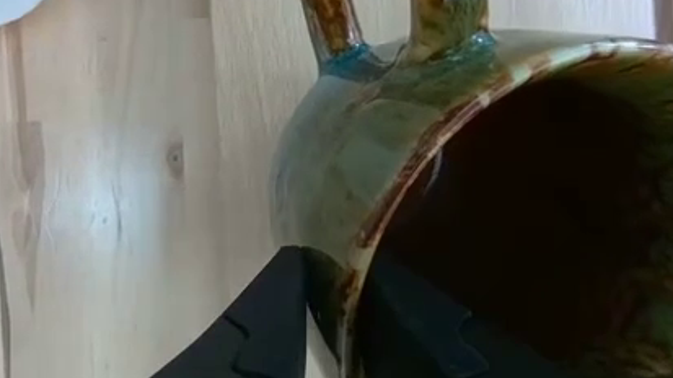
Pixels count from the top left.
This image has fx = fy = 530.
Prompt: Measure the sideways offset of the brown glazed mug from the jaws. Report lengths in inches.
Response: 2.3 inches right

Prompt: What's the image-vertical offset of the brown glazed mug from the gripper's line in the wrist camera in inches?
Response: 0.4 inches up

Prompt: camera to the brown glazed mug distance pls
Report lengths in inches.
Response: about 5.6 inches

